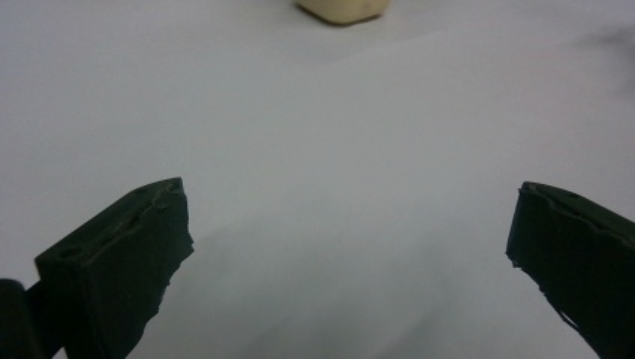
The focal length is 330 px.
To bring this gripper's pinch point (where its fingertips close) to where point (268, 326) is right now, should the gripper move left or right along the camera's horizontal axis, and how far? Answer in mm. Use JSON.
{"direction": "left", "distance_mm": 29}

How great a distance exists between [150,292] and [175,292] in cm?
6.9

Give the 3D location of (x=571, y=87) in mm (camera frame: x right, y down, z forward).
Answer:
(215, -78, 273)

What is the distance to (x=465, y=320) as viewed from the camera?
135 millimetres

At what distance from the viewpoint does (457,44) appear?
0.312 m

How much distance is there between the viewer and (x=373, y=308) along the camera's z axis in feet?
0.444

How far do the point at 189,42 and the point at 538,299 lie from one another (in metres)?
0.294

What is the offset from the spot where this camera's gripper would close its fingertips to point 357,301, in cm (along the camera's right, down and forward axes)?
(0.7, 4.4, 2.3)

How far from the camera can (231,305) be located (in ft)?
0.429

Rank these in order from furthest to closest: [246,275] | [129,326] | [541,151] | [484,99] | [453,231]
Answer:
[484,99] → [541,151] → [453,231] → [246,275] → [129,326]

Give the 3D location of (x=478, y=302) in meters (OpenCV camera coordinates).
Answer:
(0.070, 0.054, 0.141)

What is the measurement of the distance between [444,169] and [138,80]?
0.704 feet

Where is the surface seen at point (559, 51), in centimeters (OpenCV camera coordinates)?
(23.9, -12.7, 31.9)

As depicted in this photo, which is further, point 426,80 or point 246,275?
point 426,80

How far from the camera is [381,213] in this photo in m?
0.168

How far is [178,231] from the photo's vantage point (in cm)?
8.2

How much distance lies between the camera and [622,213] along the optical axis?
18.3cm

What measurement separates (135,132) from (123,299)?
15.7 cm

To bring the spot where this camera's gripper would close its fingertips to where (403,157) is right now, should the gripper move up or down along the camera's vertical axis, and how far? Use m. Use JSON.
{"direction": "up", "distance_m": 0.021}

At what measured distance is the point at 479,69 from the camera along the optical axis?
281 mm

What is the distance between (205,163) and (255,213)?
45 millimetres

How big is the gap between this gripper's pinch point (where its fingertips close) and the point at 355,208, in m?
0.057

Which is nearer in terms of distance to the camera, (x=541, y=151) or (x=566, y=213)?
(x=566, y=213)

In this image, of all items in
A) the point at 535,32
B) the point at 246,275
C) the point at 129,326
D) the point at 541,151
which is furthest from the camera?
the point at 535,32

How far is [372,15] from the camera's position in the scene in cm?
33.8

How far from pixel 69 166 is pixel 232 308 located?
120mm

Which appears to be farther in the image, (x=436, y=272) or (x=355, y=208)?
(x=355, y=208)
